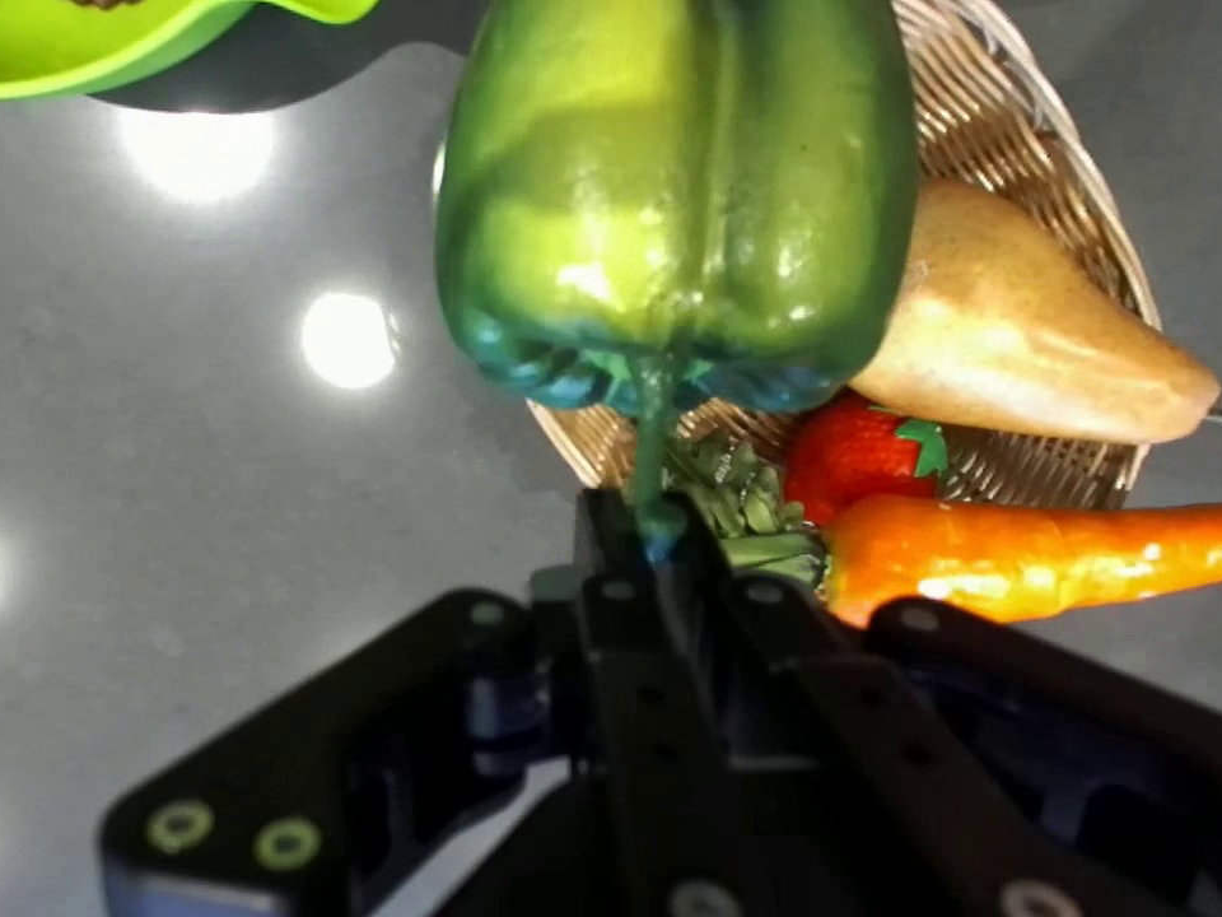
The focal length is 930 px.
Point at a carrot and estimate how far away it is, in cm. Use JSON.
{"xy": [1045, 553], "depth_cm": 25.1}
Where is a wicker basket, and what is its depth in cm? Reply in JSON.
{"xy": [983, 88], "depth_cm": 25.3}
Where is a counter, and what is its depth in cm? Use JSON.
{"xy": [167, 715], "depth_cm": 38.4}
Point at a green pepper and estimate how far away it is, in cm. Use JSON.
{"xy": [676, 191], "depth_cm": 13.5}
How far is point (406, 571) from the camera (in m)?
0.358
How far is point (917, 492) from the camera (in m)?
0.279
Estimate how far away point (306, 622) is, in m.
0.367
